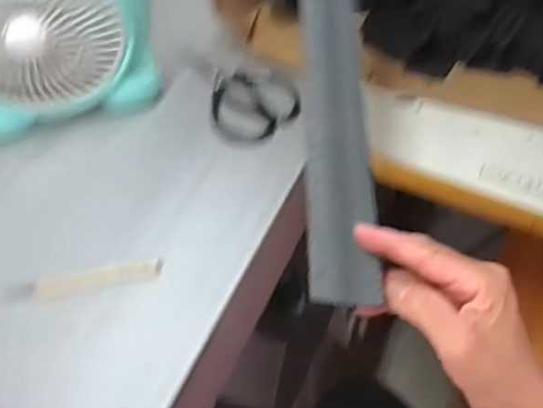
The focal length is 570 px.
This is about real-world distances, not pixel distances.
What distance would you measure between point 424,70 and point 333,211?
346 millimetres

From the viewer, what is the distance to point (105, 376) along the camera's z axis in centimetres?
52.8

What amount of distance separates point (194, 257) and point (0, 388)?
188mm

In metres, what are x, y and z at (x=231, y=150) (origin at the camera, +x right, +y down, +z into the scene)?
(-0.042, -0.063, 0.647)

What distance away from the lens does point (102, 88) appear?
66.1 cm

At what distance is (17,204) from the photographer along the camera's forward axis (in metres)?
0.634

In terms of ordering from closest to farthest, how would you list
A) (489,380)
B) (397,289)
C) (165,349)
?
1. (489,380)
2. (397,289)
3. (165,349)

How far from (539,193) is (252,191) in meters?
0.296

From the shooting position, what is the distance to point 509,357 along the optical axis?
33.7 centimetres

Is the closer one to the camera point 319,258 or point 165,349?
point 319,258

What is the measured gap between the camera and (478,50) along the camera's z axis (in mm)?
624

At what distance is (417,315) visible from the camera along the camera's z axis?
1.155 ft

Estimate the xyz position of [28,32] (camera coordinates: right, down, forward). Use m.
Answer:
(-0.240, -0.173, 0.578)

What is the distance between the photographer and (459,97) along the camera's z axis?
2.108ft

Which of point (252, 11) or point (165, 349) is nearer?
point (165, 349)

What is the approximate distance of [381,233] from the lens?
37.3 centimetres

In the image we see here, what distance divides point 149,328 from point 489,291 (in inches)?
12.46

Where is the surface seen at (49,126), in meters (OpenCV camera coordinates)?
(-0.260, -0.095, 0.701)

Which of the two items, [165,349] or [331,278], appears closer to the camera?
[331,278]

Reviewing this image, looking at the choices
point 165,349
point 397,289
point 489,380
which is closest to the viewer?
point 489,380

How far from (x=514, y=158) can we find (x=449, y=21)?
17.4 cm

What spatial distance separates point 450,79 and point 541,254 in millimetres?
330

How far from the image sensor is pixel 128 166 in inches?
25.80
